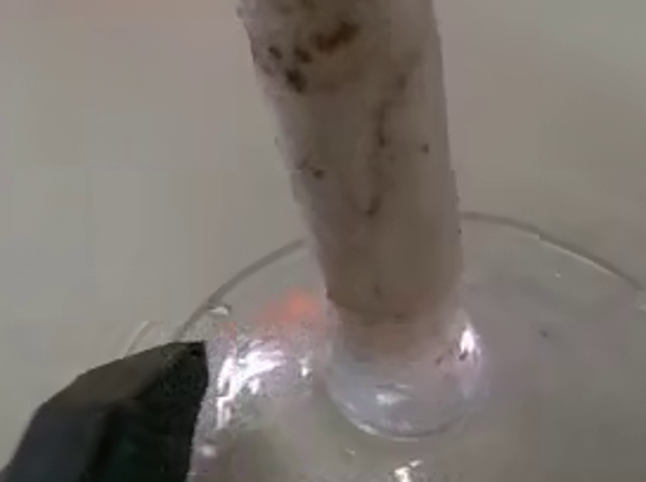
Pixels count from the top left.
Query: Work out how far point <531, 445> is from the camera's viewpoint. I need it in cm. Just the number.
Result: 10.7
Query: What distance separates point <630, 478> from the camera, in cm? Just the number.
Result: 10.3
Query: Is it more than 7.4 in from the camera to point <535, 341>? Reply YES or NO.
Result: NO
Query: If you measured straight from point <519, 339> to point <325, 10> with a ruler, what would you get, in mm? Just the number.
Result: 60
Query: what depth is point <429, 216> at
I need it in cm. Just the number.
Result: 8.6
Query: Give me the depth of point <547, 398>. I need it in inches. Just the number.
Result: 4.3
